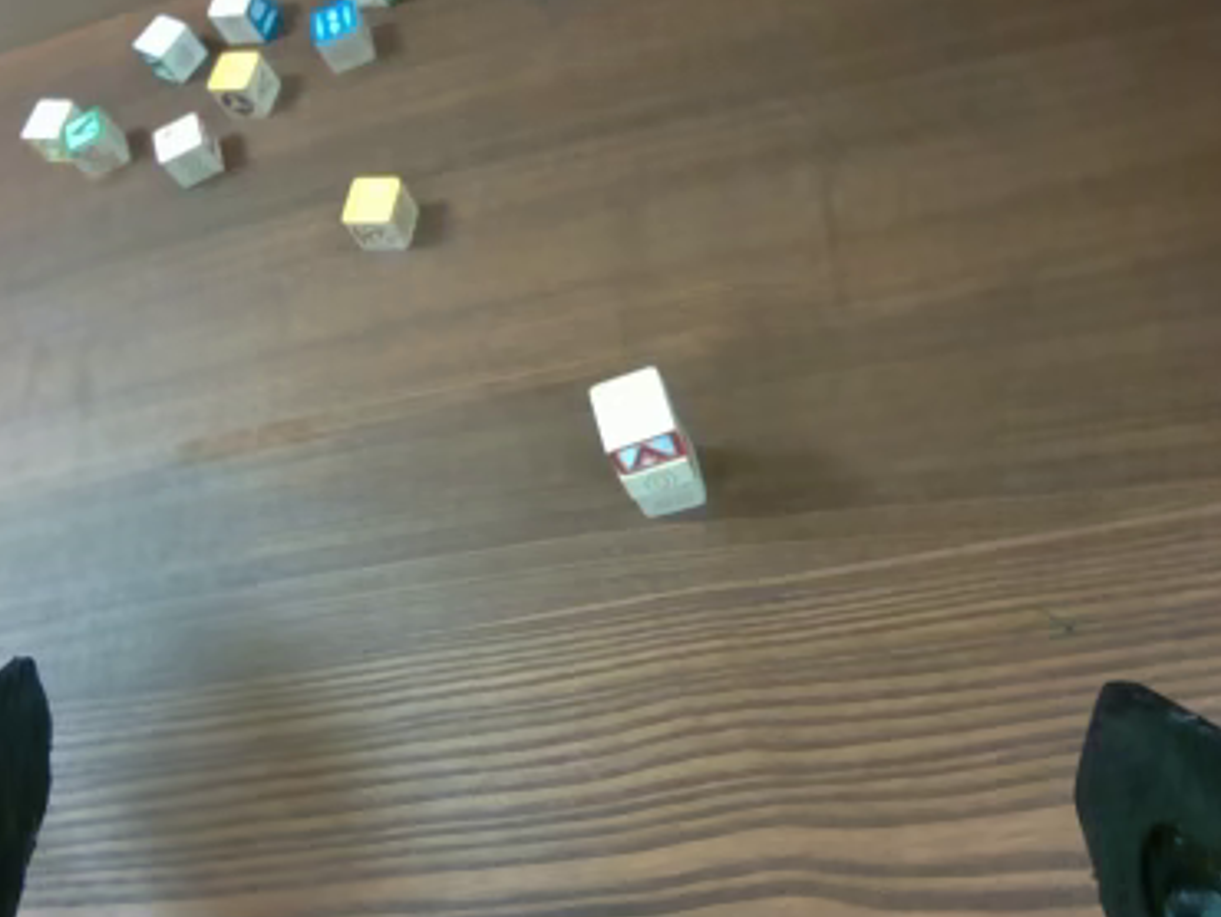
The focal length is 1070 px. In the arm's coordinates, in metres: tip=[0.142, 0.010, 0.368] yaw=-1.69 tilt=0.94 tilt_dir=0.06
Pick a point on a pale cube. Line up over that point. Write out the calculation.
Pale cube: at (651, 453)
Going straight down, the gripper lands at: (794, 874)
Gap right in the image ≈ -0.041 m
Gap up in the image ≈ 0.153 m
Image right, in the arm's axes = (cos(yaw), sin(yaw)) = (cos(-1.69), sin(-1.69)) = (-0.119, -0.993)
Image up, in the arm's axes = (-sin(yaw), cos(yaw)) = (0.993, -0.119)
Move = gap right * image right + gap up * image up = -0.041 * (-0.119, -0.993) + 0.153 * (0.993, -0.119) = (0.157, 0.023) m
Target = tip + move = (0.142, 0.010) + (0.157, 0.023) = (0.299, 0.033) m
Length of the move = sqrt(0.157^2 + 0.023^2) = 0.159 m
Lined up already (within 0.02 m)? 0.159 >= 0.02, so no
